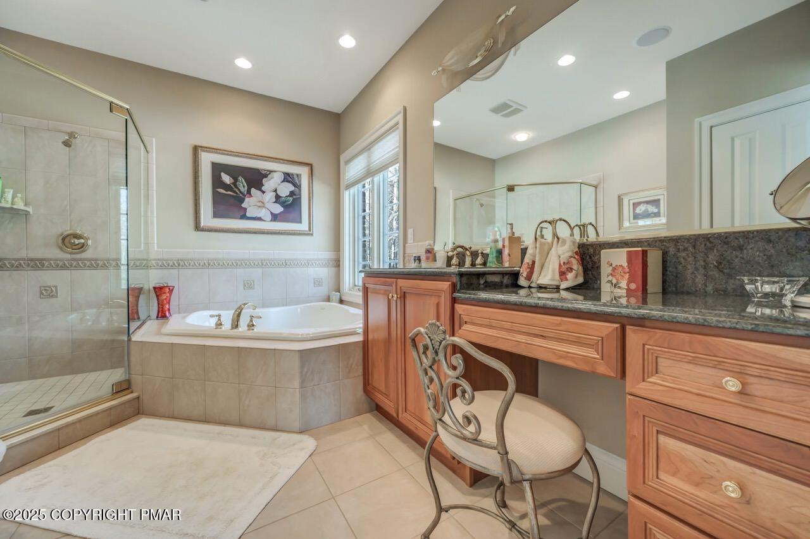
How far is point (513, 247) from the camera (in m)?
1.510
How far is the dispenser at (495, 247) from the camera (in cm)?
163.6
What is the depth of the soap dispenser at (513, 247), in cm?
153.3
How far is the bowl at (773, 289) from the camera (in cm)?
80.2
